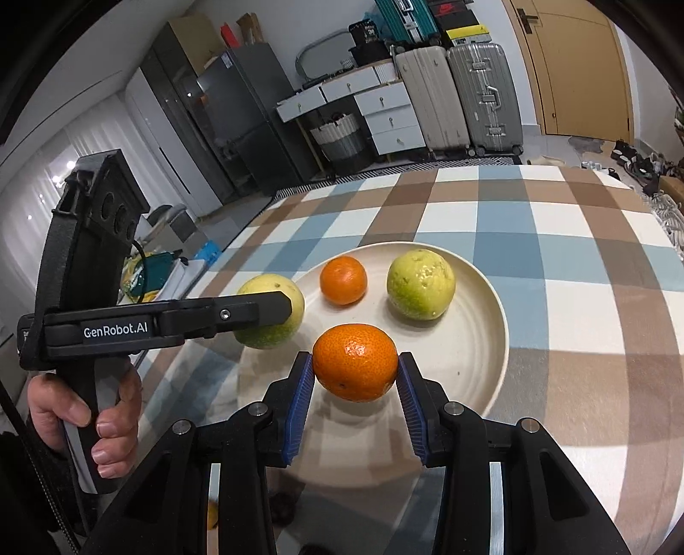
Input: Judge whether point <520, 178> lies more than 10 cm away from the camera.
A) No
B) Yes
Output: B
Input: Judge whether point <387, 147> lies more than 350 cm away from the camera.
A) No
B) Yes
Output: A
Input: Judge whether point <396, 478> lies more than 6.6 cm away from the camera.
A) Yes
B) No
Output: A
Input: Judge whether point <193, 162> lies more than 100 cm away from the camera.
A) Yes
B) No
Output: A
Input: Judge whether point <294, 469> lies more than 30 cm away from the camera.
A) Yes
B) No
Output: B
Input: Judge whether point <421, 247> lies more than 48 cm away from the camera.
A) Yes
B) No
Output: B
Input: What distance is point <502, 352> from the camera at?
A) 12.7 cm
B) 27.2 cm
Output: A
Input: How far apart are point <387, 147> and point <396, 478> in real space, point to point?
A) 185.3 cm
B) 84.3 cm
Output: A
